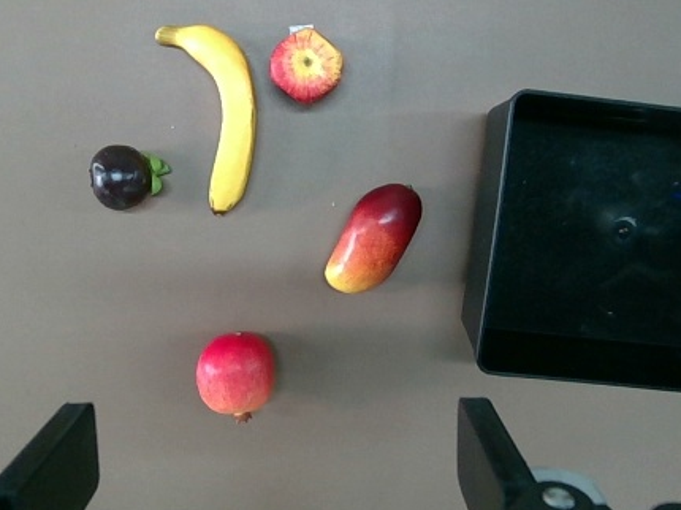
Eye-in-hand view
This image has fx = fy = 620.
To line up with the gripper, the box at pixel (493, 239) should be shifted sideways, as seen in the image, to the left.
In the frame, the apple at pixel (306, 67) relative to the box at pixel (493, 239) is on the left.
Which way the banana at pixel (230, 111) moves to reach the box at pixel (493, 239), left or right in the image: right.
